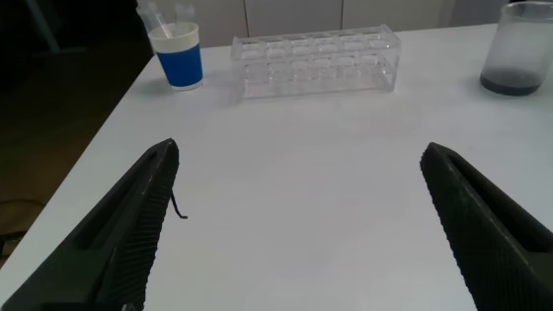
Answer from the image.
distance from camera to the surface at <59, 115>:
215.1 cm
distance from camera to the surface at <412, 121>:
42.1 cm
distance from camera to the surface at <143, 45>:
303.6 cm
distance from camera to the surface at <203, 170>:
37.6 cm
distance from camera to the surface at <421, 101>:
45.9 cm
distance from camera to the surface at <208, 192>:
34.7 cm
